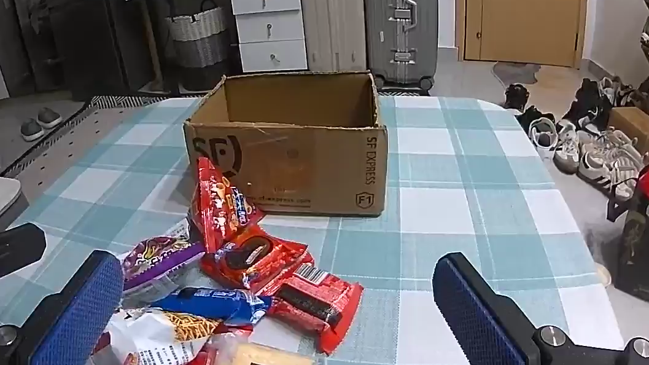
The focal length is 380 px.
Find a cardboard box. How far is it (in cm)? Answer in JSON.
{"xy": [299, 140], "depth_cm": 39.1}
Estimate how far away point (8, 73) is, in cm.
273.8
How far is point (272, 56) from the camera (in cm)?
221.5
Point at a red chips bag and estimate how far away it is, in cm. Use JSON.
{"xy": [221, 209], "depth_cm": 37.9}
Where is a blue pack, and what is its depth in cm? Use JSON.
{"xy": [237, 306], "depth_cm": 27.1}
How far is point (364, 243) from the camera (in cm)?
39.1
